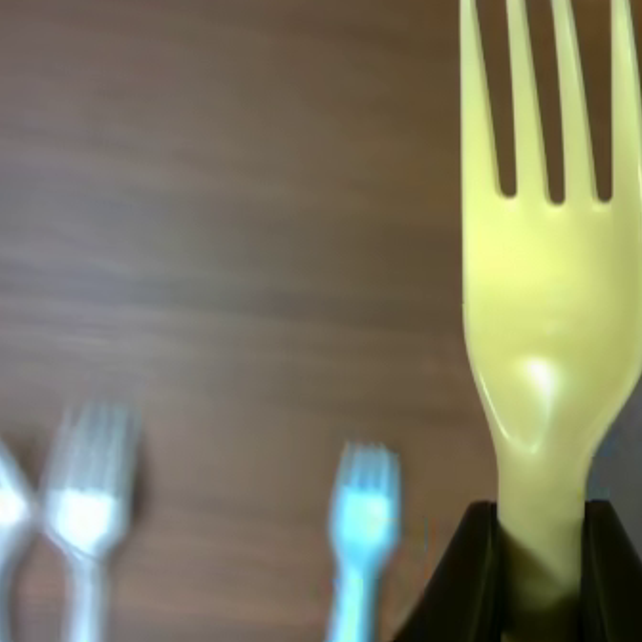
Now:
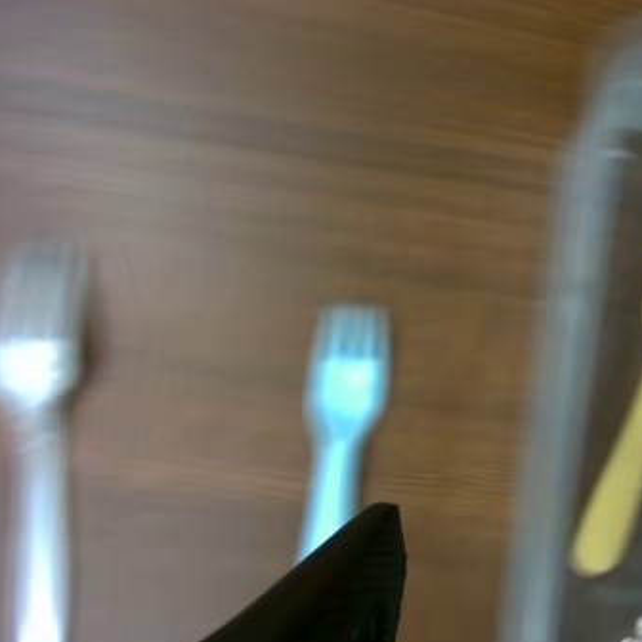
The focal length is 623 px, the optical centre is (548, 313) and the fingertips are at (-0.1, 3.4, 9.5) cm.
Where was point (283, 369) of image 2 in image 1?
[305, 505]
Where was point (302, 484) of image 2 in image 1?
[323, 613]
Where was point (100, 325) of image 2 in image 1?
[147, 473]
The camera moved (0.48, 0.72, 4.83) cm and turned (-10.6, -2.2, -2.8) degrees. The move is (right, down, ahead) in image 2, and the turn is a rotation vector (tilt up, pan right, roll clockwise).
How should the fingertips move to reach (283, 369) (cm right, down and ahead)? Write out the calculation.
In image 1: (305, 505)
Lens distortion: small
With the camera's turn undone = (305, 505) rotated by (10.6, 2.2, 2.8) degrees = (335, 372)
Parallax in x = 335 − 283 = 52 px
Pixels from centre = 335 − 548 = -213 px
Depth = (focal length × move right − pixels from centre × move ahead) ÷ parallax = (623 × 0.48 − (-213) × 4.83) ÷ 52 = (299.04 − (-1028.79)) ÷ 52 = 1327.83 ÷ 52 = 25.5 cm
Right of the camera = (x − centre x) × depth ÷ focal length = (283 − 548) × 25.5 ÷ 623 = -10.8 cm
Down from the camera = (y − centre y) × depth ÷ focal length = (369 − 313) × 25.5 ÷ 623 = 2.3 cm
From the fingertips = (right, down, depth) − fingertips = (-10.8, 2.3, 25.5) − (-0.1, 3.4, 9.5) = (-10.7, -1.1, 16.0) cm
Between the fingers? no
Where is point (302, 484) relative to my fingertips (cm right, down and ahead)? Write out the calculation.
In image 1: (323, 613)
Lens distortion: small
With the camera's turn undone = (323, 613) rotated by (10.6, 2.2, 2.8) degrees = (353, 469)
Parallax in x = 353 − 302 = 51 px
Pixels from centre = 353 − 548 = -195 px
Depth = (focal length × move right − pixels from centre × move ahead) ÷ parallax = (623 × 0.48 − (-195) × 4.83) ÷ 51 = (299.04 − (-941.85)) ÷ 51 = 1240.89 ÷ 51 = 24.3 cm
Right of the camera = (x − centre x) × depth ÷ focal length = (302 − 548) × 24.3 ÷ 623 = -9.6 cm
Down from the camera = (y − centre y) × depth ÷ focal length = (484 − 313) × 24.3 ÷ 623 = 6.7 cm
From the fingertips = (right, down, depth) − fingertips = (-9.6, 6.7, 24.3) − (-0.1, 3.4, 9.5) = (-9.5, 3.3, 14.8) cm
Between the fingers? no
